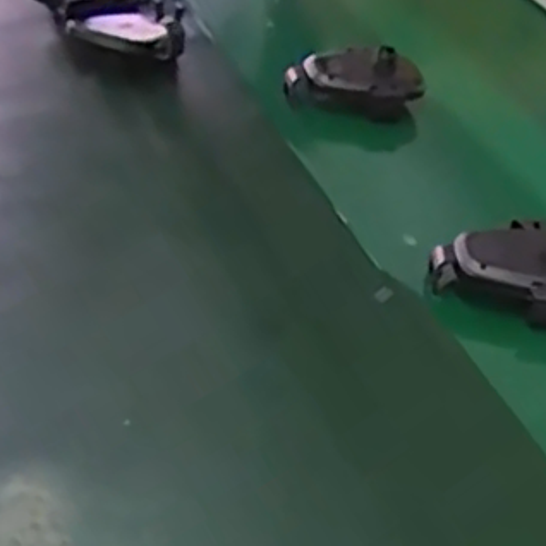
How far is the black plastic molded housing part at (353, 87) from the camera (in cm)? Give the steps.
Edge pixels: (282, 82), (424, 82)
True size ≈ 12.3 cm
Size in the image = 424 - 282 = 142 px
Focal length ≈ 980 px
Distance = focal length · true size / size in the image = 980 · 12.3 / 142 = 84.9 cm
